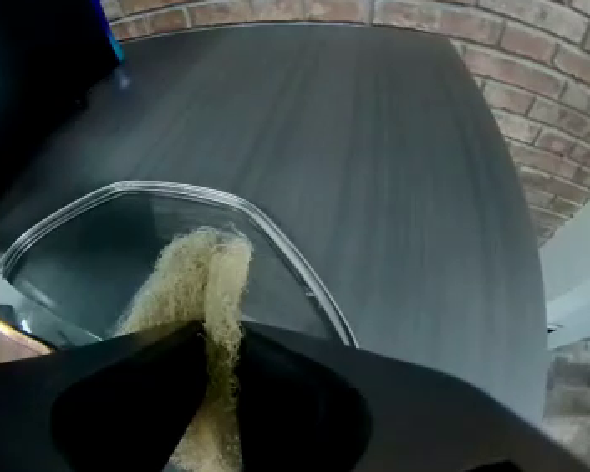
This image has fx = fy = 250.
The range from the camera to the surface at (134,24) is 15.1in.
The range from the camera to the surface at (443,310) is 6.0in.
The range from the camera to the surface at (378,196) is 7.5in.
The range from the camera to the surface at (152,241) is 6.5in.
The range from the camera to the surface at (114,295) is 5.6in.
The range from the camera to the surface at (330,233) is 6.9in.
